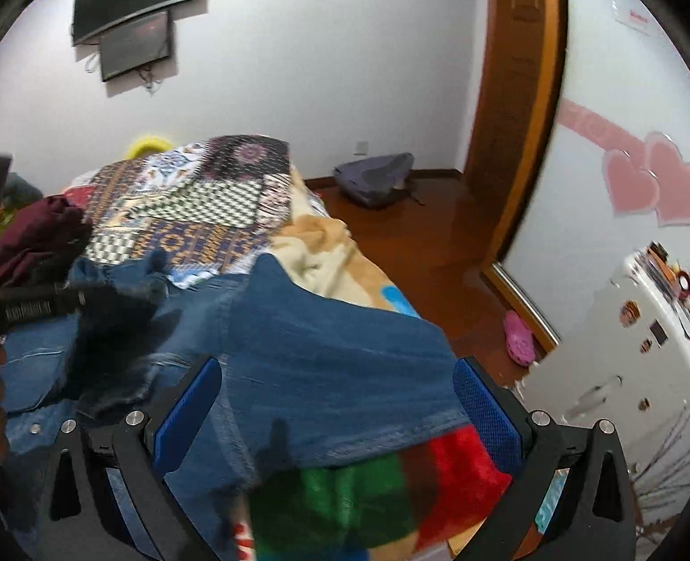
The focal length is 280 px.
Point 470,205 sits 1673 mm from the camera.
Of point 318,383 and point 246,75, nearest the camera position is point 318,383.
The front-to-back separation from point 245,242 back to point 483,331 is 534 mm.
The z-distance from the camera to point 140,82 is 812 mm.
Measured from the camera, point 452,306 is 1053 mm away.
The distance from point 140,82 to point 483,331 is 1963 mm.
